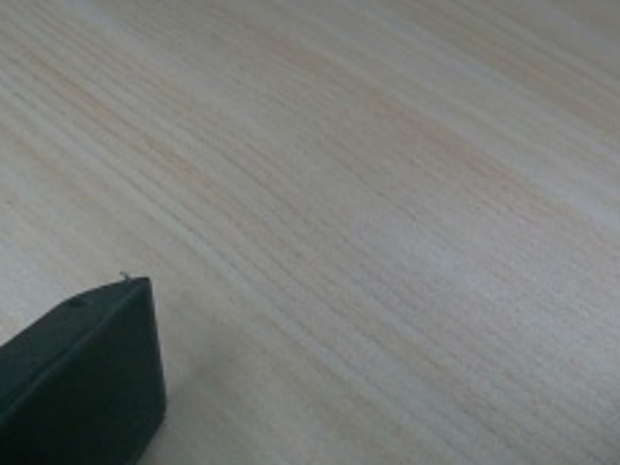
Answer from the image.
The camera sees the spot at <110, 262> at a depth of 116 millimetres.
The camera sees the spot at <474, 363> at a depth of 97 millimetres.
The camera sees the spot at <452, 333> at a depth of 100 millimetres.
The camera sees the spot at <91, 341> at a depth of 70 millimetres.
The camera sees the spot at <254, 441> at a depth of 96 millimetres.
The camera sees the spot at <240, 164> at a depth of 124 millimetres.
